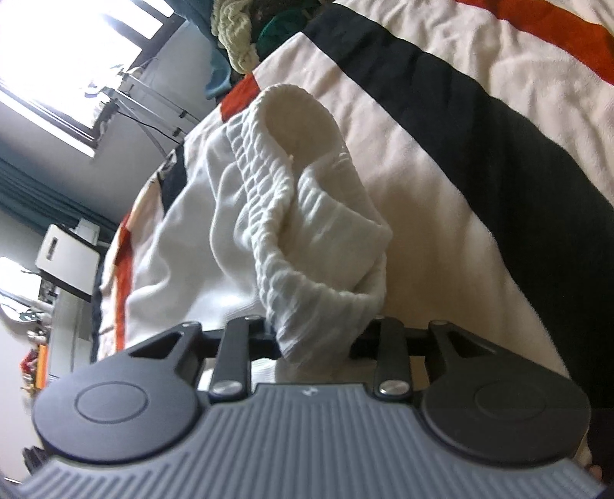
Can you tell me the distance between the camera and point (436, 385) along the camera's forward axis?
0.178ft

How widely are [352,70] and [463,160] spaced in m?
0.20

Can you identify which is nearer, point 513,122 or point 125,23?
point 513,122

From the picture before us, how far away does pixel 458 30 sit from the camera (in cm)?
22.8

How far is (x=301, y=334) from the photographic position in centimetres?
9.1

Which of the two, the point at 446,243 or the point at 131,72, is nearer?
the point at 446,243

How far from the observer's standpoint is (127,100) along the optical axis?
1.14 meters

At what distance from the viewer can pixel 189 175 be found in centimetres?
47.3

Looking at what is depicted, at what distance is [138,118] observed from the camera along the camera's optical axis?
125.2 centimetres

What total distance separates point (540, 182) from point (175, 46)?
1.70 m

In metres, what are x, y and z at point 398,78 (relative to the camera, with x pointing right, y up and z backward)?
(0.090, 0.164, -0.256)

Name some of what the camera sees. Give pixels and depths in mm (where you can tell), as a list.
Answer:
- wire drying rack [146,114]
- blanket [441,192]: 183 mm
- white appliance [65,257]: 1124 mm

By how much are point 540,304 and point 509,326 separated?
0.02m

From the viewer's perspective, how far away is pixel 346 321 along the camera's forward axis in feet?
0.30

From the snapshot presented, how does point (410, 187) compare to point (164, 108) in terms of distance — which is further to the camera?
point (164, 108)

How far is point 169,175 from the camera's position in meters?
0.52

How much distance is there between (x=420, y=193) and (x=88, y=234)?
2058mm

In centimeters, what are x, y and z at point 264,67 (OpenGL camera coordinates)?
(-8.3, 29.0, -42.9)
